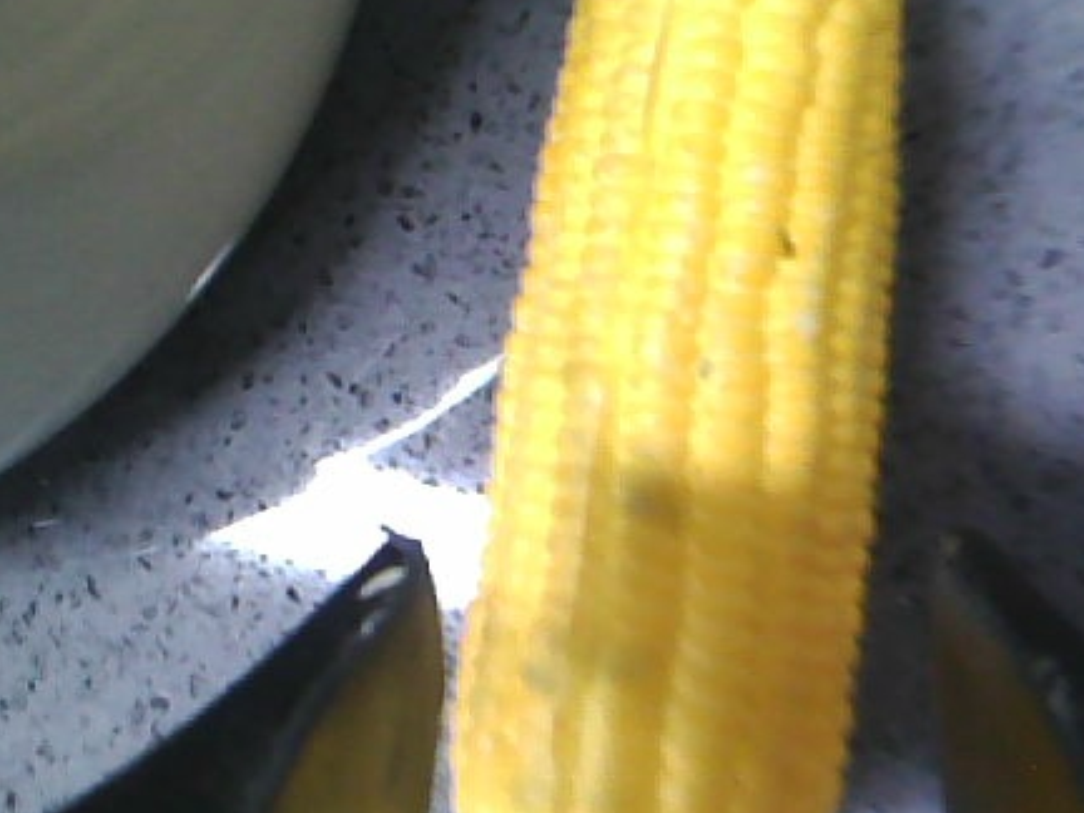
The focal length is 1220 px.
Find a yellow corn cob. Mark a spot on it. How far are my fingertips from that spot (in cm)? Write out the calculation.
Where the fingertips would meet: at (692, 620), depth: about 11.7 cm
Yellow corn cob: at (661, 651), depth: about 13.2 cm
Ahead = object depth - fingertip depth = 13.2 - 11.7 = 1.5 cm
Right of the fingertips: about -0.3 cm
Down from the fingertips: about 0.7 cm
Total distance = sqrt(ahead^2 + right^2 + down^2) = sqrt(1.5^2 + (-0.3)^2 + 0.7^2) = 1.7 cm
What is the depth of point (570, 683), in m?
0.132
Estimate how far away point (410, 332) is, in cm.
19.6
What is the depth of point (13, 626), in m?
0.202
